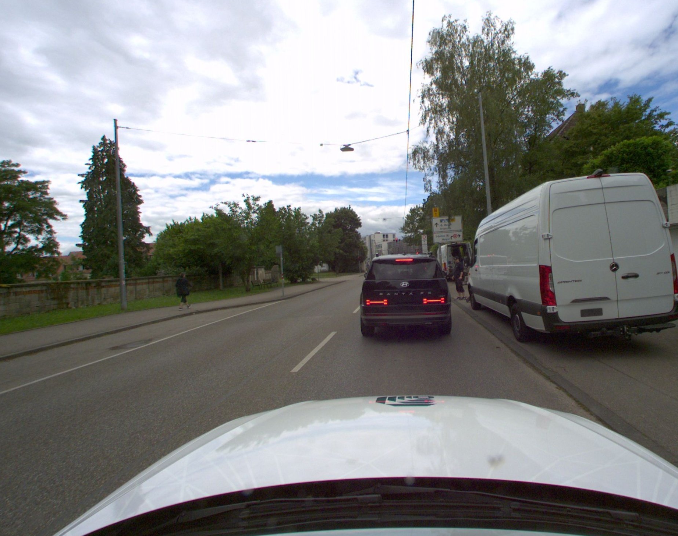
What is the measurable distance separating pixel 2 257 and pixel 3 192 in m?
6.57

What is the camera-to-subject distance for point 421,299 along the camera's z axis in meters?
6.45

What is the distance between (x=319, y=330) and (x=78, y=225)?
5273cm

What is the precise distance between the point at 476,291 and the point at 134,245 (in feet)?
170

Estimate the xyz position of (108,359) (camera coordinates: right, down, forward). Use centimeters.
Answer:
(-456, 183, 828)

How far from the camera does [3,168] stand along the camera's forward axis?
44.5 m

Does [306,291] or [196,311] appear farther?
[306,291]

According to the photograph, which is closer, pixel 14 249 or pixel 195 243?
pixel 195 243

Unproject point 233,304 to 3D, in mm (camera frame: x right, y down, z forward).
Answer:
(-4804, 1721, 18224)

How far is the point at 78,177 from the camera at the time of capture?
50.9 meters

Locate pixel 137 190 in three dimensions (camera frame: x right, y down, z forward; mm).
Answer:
(-26305, -10322, 53515)

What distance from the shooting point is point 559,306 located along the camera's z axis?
15.2ft

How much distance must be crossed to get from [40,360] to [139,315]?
6899 mm

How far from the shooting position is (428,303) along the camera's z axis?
6754mm

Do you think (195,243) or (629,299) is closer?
(629,299)

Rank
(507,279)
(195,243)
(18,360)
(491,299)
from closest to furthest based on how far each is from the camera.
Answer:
(507,279) < (491,299) < (18,360) < (195,243)

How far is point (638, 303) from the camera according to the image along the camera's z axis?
14.4 ft

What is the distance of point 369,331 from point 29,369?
6.47 m

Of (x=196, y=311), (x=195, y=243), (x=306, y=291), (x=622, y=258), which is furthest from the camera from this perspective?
(x=195, y=243)

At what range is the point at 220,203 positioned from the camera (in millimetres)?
23546

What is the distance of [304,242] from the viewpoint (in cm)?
3420

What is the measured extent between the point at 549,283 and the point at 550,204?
3.83 feet

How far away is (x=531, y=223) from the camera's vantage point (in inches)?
200
